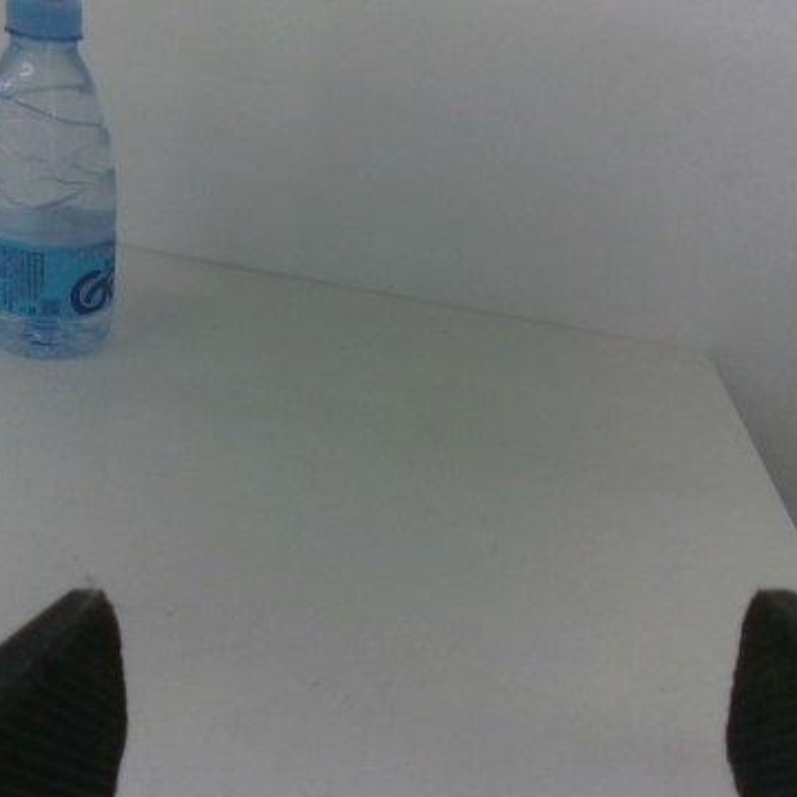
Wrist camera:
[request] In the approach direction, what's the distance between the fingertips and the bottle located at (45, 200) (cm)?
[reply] 36.5 centimetres more.
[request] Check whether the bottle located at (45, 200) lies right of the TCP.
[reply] Nope.
